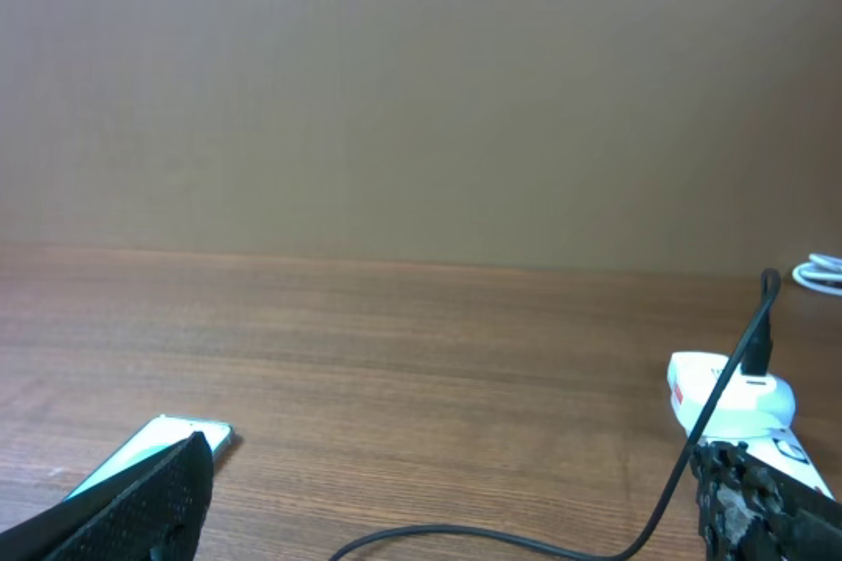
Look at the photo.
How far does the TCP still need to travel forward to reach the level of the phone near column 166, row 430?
About 20.8 centimeters
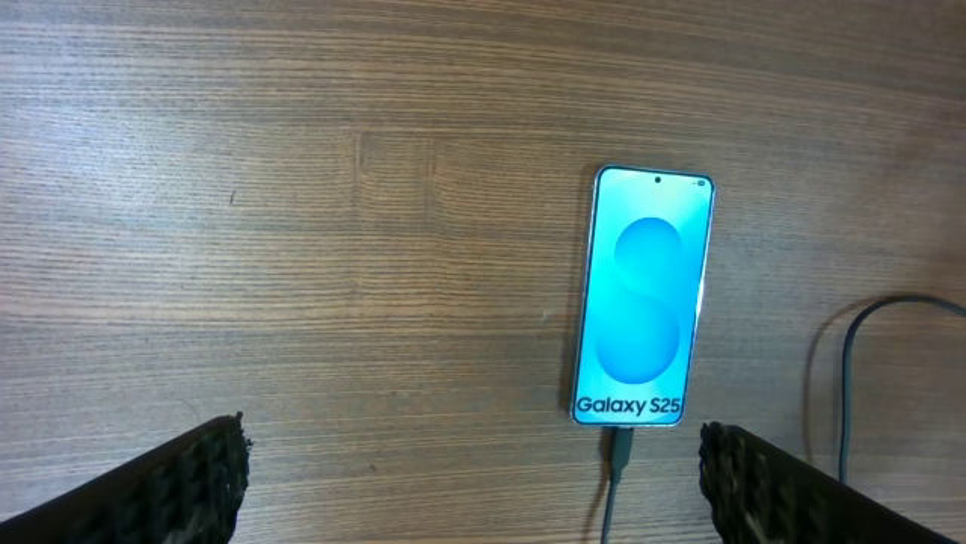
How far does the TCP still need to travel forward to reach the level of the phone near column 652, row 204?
About 18.5 centimeters
